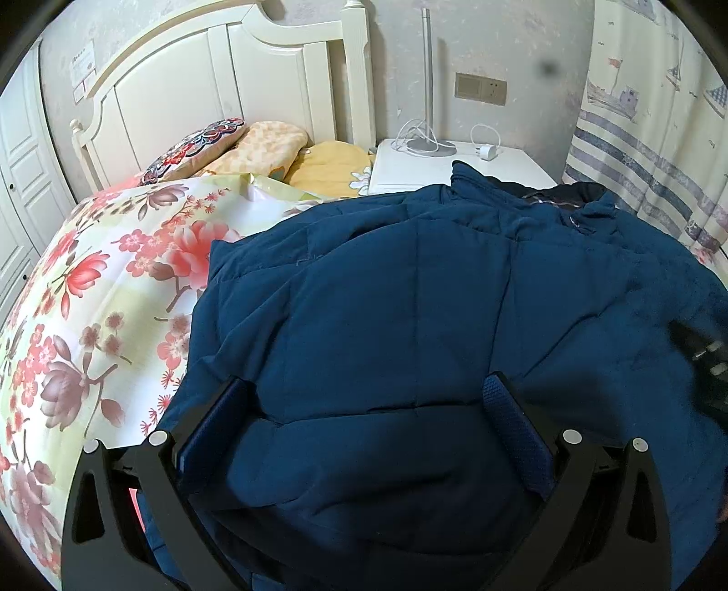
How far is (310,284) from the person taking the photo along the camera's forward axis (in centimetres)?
12.1

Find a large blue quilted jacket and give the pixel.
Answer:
(410,291)

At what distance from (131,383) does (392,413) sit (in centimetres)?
17.4

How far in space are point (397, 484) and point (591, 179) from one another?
83.8 centimetres

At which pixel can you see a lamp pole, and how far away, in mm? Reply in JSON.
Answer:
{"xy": [428, 77], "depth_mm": 658}

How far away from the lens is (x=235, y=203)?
10.17 inches

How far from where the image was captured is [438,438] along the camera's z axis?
9.1 centimetres

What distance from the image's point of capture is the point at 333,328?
0.366 ft

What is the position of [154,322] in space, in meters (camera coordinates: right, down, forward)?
(-0.156, 0.016, 0.165)

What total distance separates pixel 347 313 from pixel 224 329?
0.210ft

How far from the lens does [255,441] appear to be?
0.094 metres

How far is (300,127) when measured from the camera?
0.801 meters

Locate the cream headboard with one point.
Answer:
[219, 77]

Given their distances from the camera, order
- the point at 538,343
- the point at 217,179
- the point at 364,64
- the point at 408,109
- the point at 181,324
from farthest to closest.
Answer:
the point at 408,109
the point at 364,64
the point at 217,179
the point at 181,324
the point at 538,343

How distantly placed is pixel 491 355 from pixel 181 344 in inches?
7.48

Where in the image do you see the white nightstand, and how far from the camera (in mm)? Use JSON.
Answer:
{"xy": [409, 171], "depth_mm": 649}

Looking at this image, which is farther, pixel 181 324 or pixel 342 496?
pixel 181 324

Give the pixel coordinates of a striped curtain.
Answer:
(655, 137)

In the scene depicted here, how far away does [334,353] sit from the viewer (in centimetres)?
10.8

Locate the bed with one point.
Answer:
[91, 291]

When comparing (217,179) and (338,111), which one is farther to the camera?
(338,111)

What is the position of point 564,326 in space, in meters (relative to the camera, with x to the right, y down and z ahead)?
(0.093, 0.012, 0.107)

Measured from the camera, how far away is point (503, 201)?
0.693 ft
